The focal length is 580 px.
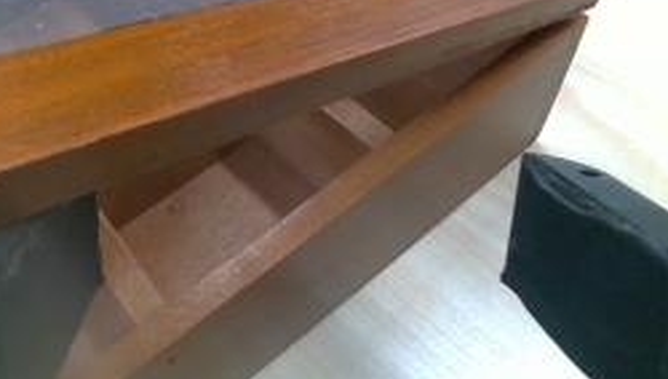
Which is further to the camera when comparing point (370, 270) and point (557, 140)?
point (557, 140)

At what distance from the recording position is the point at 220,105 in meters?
0.092

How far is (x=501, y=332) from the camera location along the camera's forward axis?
167mm

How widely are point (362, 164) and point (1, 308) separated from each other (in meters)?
0.088

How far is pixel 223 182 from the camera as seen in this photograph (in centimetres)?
19.0

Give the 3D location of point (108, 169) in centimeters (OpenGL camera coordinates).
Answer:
(-2.8, 0.2, -6.9)

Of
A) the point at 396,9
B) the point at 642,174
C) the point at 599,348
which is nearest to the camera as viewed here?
the point at 599,348

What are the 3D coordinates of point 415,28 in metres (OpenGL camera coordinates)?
(0.016, 0.033, -0.121)

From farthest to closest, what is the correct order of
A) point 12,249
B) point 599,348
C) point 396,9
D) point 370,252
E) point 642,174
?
1. point 642,174
2. point 370,252
3. point 396,9
4. point 599,348
5. point 12,249

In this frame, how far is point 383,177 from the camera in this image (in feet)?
0.432

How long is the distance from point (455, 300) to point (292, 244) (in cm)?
6.8

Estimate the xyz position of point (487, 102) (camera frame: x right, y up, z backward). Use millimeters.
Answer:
(36, 21, -146)

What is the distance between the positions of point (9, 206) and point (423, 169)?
3.93 inches

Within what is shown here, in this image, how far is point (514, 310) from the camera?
170 mm

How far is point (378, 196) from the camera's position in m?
0.136

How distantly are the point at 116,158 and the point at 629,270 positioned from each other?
6.5cm

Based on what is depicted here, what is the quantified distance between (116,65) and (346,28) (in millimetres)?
52

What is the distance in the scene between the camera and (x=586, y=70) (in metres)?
0.217

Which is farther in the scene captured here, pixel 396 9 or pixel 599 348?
pixel 396 9

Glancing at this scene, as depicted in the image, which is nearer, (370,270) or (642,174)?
(370,270)

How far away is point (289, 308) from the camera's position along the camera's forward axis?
14.4 cm

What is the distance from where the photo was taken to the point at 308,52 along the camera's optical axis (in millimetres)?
106

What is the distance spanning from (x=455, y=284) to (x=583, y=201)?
0.092 m
